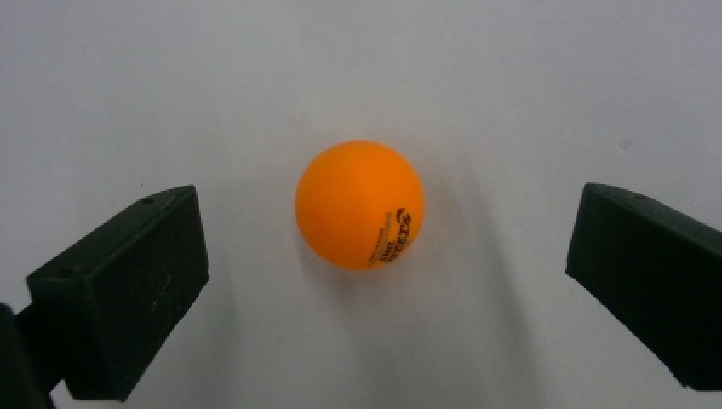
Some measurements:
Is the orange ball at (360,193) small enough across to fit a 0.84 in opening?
no

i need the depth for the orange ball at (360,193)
roughly 9.9 cm

